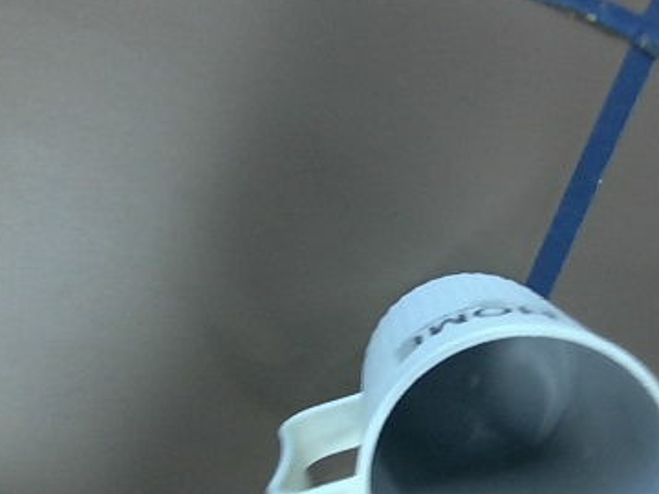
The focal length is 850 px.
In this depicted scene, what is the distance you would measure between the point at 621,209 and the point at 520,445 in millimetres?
91

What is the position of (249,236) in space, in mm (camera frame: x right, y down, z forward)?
(-27, -3, 292)

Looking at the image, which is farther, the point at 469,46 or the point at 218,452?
the point at 218,452

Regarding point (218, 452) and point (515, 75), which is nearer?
point (515, 75)

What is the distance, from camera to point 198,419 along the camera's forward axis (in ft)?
0.990

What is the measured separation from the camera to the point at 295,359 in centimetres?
29.8

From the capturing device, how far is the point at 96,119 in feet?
0.939

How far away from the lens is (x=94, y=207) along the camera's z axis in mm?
291

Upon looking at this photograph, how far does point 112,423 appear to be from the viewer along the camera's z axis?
0.992 ft

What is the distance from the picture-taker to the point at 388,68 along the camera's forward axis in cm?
28.3

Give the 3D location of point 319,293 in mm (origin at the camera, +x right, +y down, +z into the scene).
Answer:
(-3, 16, 295)

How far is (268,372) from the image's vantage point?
29.9 cm

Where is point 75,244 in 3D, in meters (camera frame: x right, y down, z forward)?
(-0.084, -0.001, 0.293)

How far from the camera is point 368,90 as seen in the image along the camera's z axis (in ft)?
0.931

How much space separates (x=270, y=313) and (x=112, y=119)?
81 mm

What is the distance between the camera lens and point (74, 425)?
0.993 ft

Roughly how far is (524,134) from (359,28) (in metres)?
0.064

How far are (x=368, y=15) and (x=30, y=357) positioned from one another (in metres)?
0.162

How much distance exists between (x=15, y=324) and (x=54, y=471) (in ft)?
0.178

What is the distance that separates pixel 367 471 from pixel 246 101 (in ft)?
0.442
